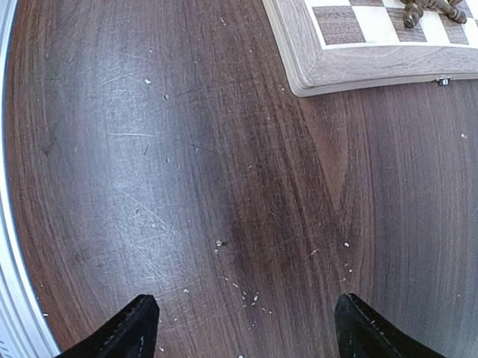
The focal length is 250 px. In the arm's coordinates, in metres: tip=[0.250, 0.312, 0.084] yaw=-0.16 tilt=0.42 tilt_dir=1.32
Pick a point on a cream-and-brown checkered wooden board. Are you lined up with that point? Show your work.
Cream-and-brown checkered wooden board: at (344, 22)
Where the gripper would land: (242, 258)
Error right in the image ~ 0.070 m
Error up in the image ~ 0.155 m
Image right, in the arm's axes = (cos(yaw), sin(yaw)) = (cos(-0.16), sin(-0.16)) = (0.987, -0.159)
Image up, in the arm's axes = (-sin(yaw), cos(yaw)) = (0.159, 0.987)
Move = error right * image right + error up * image up = 0.070 * (0.987, -0.159) + 0.155 * (0.159, 0.987) = (0.094, 0.142) m
Target = tip + move = (0.250, 0.312) + (0.094, 0.142) = (0.344, 0.454) m
Length of the move = sqrt(0.094**2 + 0.142**2) = 0.170 m
Lined up (within 0.02 m)? 0.170 >= 0.02, so no
